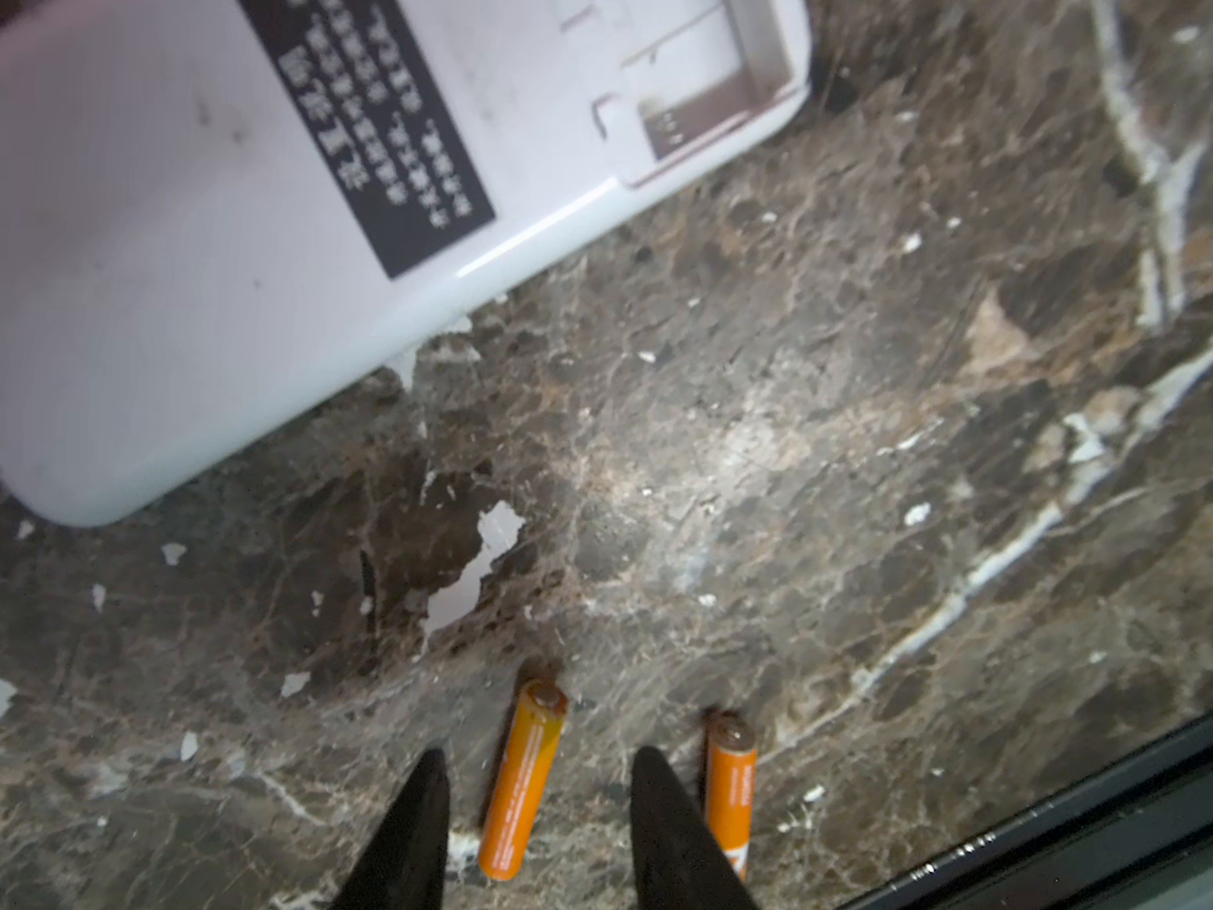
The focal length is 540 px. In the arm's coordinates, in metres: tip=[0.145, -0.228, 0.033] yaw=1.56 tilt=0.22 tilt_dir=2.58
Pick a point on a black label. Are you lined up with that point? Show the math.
Black label: pixel (345, 55)
Spot straight below the gripper: (519, 707)
Offset right in the picture ≈ -0.023 m
Offset up in the picture ≈ 0.103 m
Picture right, in the arm's axes = (cos(yaw), sin(yaw)) = (cos(1.56), sin(1.56)) = (0.011, 1.000)
Picture up, in the arm's axes = (-sin(yaw), cos(yaw)) = (-1.000, 0.011)
Move = offset right × picture right + offset up × picture up = -0.023 × (0.011, 1.000) + 0.103 × (-1.000, 0.011) = (-0.103, -0.022) m
Goal = tip + move = (0.145, -0.228) + (-0.103, -0.022) = (0.042, -0.250) m
Distance to move = √((-0.103)² + (-0.022)²) = 0.105 m
Lined up (within 0.02 m)? 0.105 ≥ 0.02, so no
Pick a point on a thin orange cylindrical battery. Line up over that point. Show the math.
Thin orange cylindrical battery: pixel (544, 703)
Spot straight below the gripper: (519, 707)
Offset right in the picture ≈ 0.005 m
Offset up in the picture ≈ 0.001 m
Picture right, in the arm's axes = (cos(yaw), sin(yaw)) = (cos(1.56), sin(1.56)) = (0.011, 1.000)
Picture up, in the arm's axes = (-sin(yaw), cos(yaw)) = (-1.000, 0.011)
Move = offset right × picture right + offset up × picture up = 0.005 × (0.011, 1.000) + 0.001 × (-1.000, 0.011) = (-0.001, 0.005) m
Goal = tip + move = (0.145, -0.228) + (-0.001, 0.005) = (0.144, -0.223) m
Distance to move = √((-0.001)² + 0.005²) = 0.005 m
Lined up before the move (within 0.02 m)? 0.005 < 0.02, so yes
